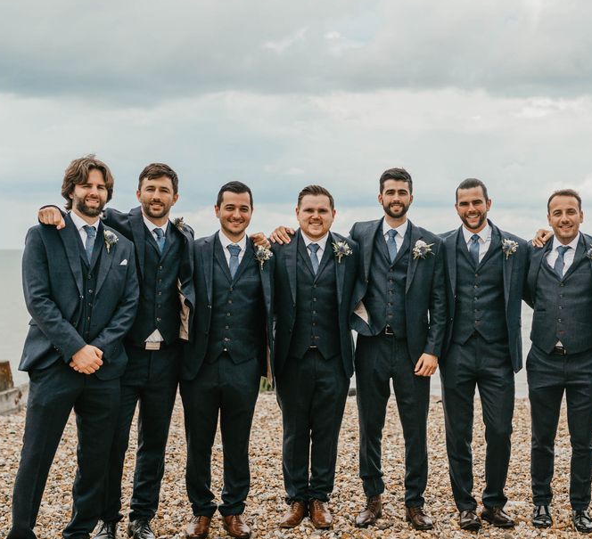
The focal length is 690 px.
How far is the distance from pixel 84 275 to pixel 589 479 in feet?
16.1

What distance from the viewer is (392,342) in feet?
20.1

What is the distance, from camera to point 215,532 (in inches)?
240

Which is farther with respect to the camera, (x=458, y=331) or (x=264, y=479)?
(x=264, y=479)

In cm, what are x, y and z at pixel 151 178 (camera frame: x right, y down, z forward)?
(-121, -76, 583)

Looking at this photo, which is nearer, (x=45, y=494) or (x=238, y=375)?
(x=238, y=375)

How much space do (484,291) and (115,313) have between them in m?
3.19

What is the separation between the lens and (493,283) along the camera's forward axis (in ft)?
20.4

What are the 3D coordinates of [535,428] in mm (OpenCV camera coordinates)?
(2252, 1502, 6518)

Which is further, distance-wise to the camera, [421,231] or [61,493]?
[61,493]

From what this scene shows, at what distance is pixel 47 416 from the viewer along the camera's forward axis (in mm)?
5243

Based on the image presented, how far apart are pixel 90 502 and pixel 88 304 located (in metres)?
1.59

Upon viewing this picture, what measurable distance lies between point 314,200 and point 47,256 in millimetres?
2318

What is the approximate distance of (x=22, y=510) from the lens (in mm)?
5232

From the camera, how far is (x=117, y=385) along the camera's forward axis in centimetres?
545

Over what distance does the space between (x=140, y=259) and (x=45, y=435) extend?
1557mm

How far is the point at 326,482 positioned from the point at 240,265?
215 centimetres

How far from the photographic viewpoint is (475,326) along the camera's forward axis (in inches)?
242

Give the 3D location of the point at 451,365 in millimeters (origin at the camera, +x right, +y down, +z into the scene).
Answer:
(1403, 869, 6256)

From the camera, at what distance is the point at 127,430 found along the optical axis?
5700 mm

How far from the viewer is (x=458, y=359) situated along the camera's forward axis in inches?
245
